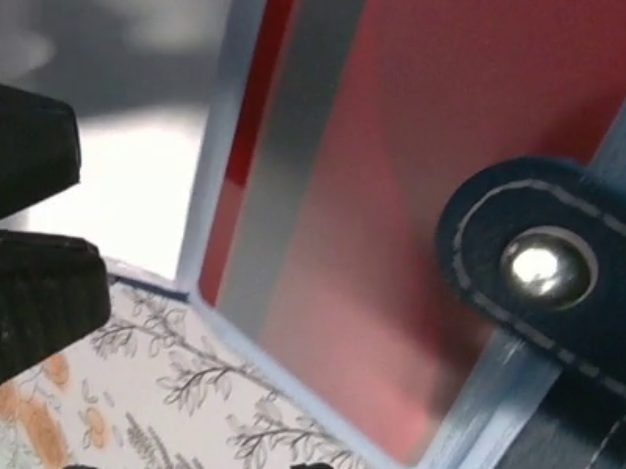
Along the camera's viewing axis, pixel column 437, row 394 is 10.6 centimeters out.
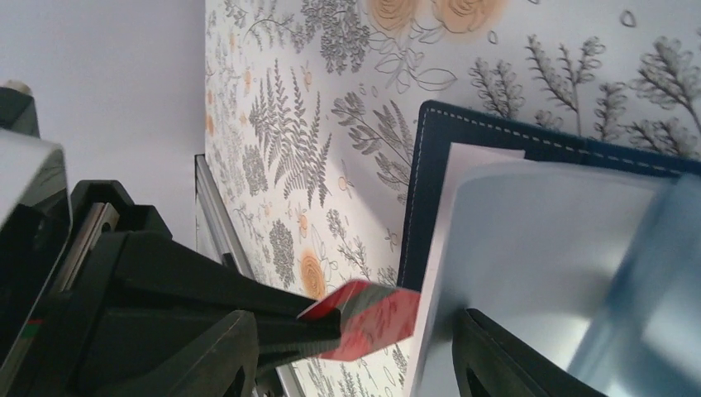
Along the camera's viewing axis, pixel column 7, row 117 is 7.0 centimeters out.
